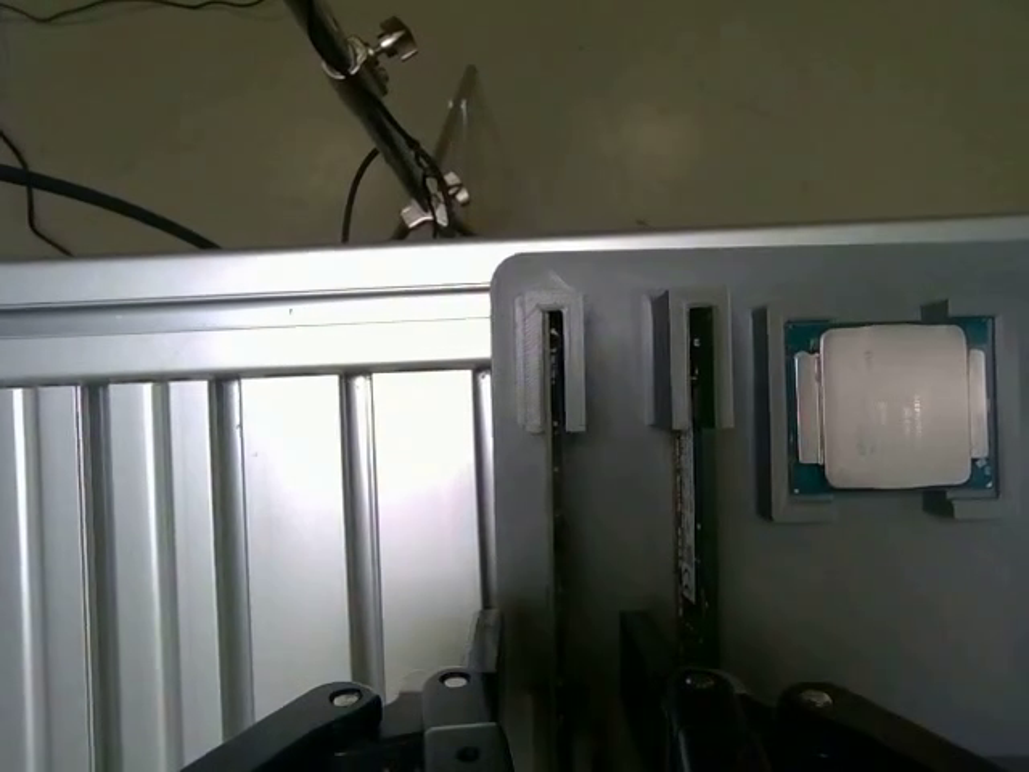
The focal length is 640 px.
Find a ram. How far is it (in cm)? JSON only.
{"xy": [690, 531], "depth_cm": 16.7}
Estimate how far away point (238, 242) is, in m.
1.051
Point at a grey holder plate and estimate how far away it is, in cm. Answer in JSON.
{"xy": [901, 644], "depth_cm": 17.5}
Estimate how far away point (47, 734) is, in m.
0.188
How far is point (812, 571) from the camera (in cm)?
17.5
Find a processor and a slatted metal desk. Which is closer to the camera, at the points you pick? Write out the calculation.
Processor: pixel (894, 406), depth ~ 16.2 cm
Slatted metal desk: pixel (243, 531), depth ~ 19.0 cm
Comparison: 16.2 < 19.0
Answer: processor
